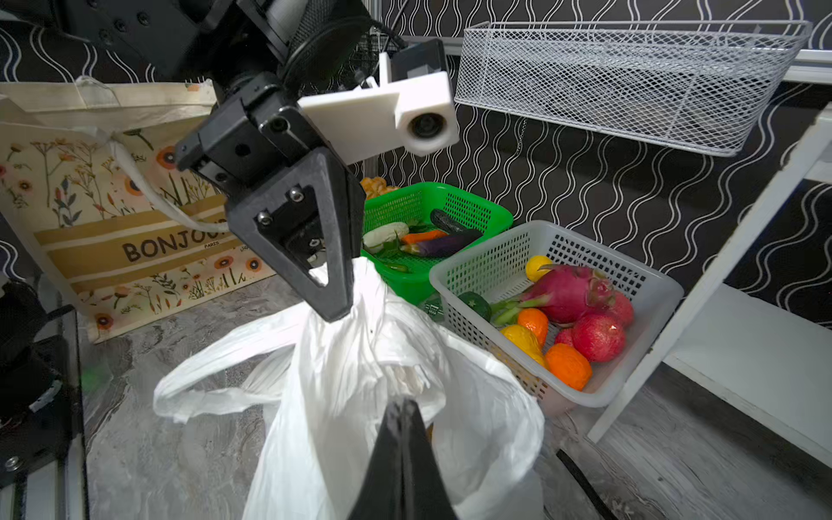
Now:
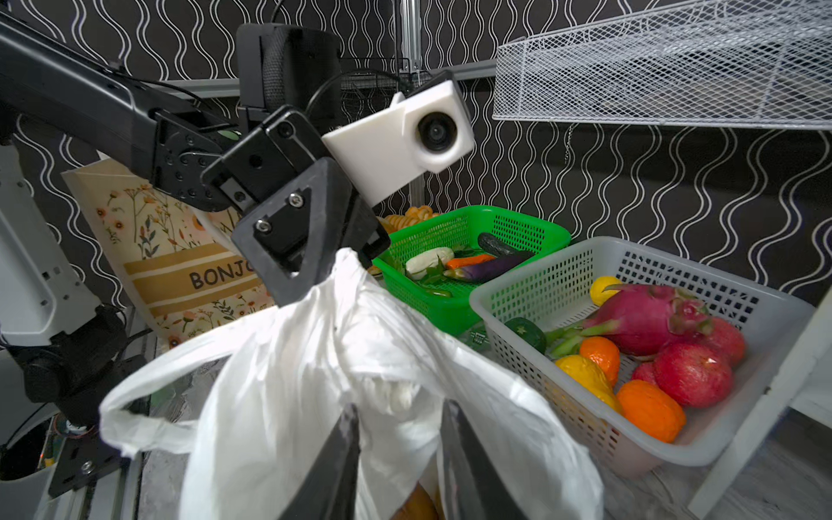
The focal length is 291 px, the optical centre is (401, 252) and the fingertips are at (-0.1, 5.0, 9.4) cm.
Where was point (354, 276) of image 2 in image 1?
[379, 290]
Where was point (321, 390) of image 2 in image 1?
[363, 380]
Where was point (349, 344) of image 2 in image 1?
[379, 343]
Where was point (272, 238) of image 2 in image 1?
[272, 229]
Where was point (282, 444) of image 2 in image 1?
[337, 422]
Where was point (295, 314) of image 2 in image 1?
[343, 326]
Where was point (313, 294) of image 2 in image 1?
[354, 311]
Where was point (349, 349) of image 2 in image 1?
[378, 347]
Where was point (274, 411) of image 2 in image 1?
[331, 398]
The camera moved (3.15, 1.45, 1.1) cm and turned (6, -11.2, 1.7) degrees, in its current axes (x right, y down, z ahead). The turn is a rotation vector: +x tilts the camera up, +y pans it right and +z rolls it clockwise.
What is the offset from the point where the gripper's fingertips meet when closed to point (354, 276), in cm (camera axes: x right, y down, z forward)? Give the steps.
Same point in image 1: (379, 290)
Lens distortion: small
With the camera's turn undone = (379, 290) rotated by (-6, 11.2, -1.7) degrees = (438, 322)
Shift in x = 438 - 354 = 84 px
Pixels from centre = 438 - 401 = 37 px
Depth = (focal length * move right - pixels from centre * move ahead) / shift = (291 * 3.15 - 37 * 1.1) / 84 = (916.65 - 40.7) / 84 = 875.95 / 84 = 10.4 cm
Right of the camera = (x - centre x) * depth / focal length = (354 - 401) * 10.4 / 291 = -1.7 cm
Down from the camera = (y - centre y) * depth / focal length = (276 - 252) * 10.4 / 291 = 0.9 cm
Offset = (right, down, depth) - fingertips = (-1.7, 0.9, 10.4) - (-0.1, 5.0, 9.4) = (-1.6, -4.1, 1.0) cm
Between the fingers? no
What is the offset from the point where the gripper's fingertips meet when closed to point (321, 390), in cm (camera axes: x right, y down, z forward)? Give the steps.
Same point in image 1: (363, 380)
Lens distortion: small
With the camera's turn undone = (363, 380) rotated by (-6, 11.2, -1.7) degrees = (424, 418)
Shift in x = 424 - 321 = 103 px
Pixels from centre = 424 - 401 = 23 px
Depth = (focal length * move right - pixels from centre * move ahead) / shift = (291 * 3.15 - 23 * 1.1) / 103 = (916.65 - 25.3) / 103 = 891.35 / 103 = 8.7 cm
Right of the camera: about -2.4 cm
Down from the camera: about 3.9 cm
Offset = (right, down, depth) - fingertips = (-2.4, 3.9, 8.7) - (-0.1, 5.0, 9.4) = (-2.3, -1.1, -0.7) cm
Between the fingers? maybe
